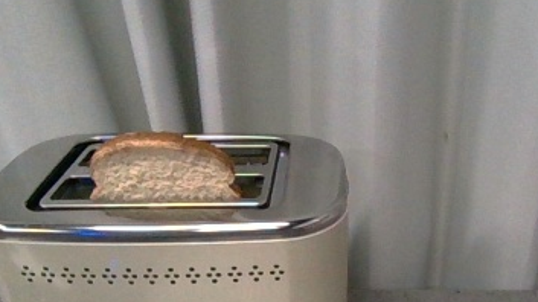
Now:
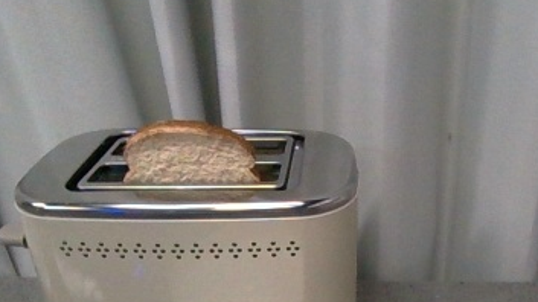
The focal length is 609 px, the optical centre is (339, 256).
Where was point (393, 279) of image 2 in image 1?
[386, 288]
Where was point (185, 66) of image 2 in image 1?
[160, 64]
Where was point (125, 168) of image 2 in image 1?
[92, 183]
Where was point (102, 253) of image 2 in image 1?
[68, 279]
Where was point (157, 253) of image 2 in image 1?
[128, 279]
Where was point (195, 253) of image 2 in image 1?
[170, 278]
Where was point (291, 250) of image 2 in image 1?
[275, 274]
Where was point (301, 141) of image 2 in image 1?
[286, 147]
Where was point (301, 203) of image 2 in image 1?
[285, 223]
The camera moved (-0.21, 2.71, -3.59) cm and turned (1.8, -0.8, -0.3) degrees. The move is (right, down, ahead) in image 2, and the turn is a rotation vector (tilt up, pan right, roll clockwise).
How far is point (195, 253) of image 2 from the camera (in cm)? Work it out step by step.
Match in image 1: (170, 278)
Lens distortion: small
With the camera's turn undone = (170, 278) rotated by (-1.8, 0.8, 0.3) degrees = (179, 296)
Disparity in y = 296 - 253 = 43 px
Pixels from centre = 296 - 256 = 40 px
Depth = (focal length · move down - pixels from centre · move ahead) / disparity = (609 · 2.71 - 40 · (-3.59)) / 43 = (1650.39 - (-143.6)) / 43 = 1793.99 / 43 = 41.7 cm
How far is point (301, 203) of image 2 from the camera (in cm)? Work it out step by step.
Match in image 1: (285, 223)
Lens distortion: small
With the camera's turn undone = (285, 223) rotated by (-1.8, 0.8, 0.3) degrees = (294, 242)
Disparity in y = 242 - 203 = 39 px
Pixels from centre = 242 - 256 = -14 px
Depth = (focal length · move down - pixels from centre · move ahead) / disparity = (609 · 2.71 - (-14) · (-3.59)) / 39 = (1650.39 - 50.26) / 39 = 1600.13 / 39 = 41.0 cm
